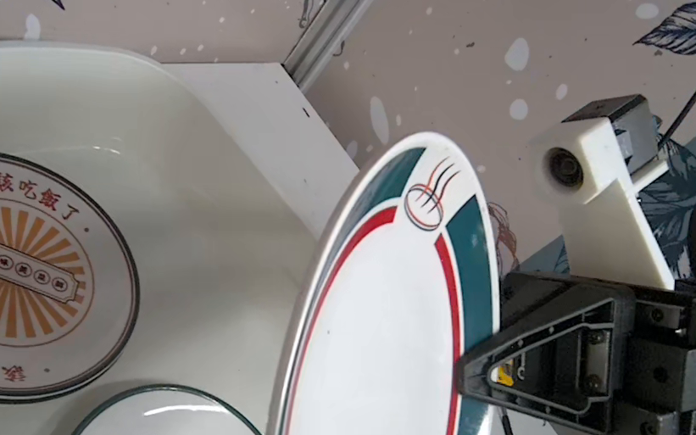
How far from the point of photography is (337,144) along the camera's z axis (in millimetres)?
848

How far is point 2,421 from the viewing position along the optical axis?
12.10 inches

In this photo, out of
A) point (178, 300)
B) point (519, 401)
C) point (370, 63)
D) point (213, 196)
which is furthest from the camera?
point (370, 63)

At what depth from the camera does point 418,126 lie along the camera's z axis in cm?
86.2

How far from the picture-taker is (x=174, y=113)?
0.51 m

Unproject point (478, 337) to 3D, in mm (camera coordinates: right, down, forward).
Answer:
(56, 51, 261)

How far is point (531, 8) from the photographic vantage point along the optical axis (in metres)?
0.77

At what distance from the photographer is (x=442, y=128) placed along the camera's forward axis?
84.4cm

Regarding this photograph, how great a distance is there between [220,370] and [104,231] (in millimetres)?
141

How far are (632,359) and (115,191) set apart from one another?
0.41 m

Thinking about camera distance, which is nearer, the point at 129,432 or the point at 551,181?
the point at 551,181

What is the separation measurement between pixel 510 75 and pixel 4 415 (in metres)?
0.68

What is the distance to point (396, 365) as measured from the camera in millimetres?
217

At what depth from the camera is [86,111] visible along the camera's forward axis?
47.1 centimetres

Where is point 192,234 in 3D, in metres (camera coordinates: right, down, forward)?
(-0.146, 0.015, 0.518)

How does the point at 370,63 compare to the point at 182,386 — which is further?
the point at 370,63

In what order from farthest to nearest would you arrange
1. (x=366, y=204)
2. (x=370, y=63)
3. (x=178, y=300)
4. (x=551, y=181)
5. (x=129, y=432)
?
(x=370, y=63)
(x=178, y=300)
(x=129, y=432)
(x=551, y=181)
(x=366, y=204)

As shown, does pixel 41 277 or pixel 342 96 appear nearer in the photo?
pixel 41 277

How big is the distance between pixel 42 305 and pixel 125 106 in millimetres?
193

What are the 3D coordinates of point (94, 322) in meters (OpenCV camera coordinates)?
(-0.182, 0.070, 0.382)

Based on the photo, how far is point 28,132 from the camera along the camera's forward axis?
17.20 inches

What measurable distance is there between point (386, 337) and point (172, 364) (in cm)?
27.4

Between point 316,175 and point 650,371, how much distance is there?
0.53m
